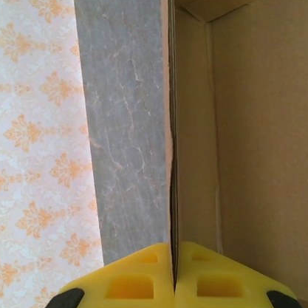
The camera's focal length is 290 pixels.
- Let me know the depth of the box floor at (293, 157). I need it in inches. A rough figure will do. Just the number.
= 10
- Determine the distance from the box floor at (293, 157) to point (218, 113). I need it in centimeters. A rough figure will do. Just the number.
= 8
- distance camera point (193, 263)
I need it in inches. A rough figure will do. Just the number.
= 3
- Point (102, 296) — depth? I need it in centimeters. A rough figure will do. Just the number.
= 6
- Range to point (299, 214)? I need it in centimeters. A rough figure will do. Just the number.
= 25
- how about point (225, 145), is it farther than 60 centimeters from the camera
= nope
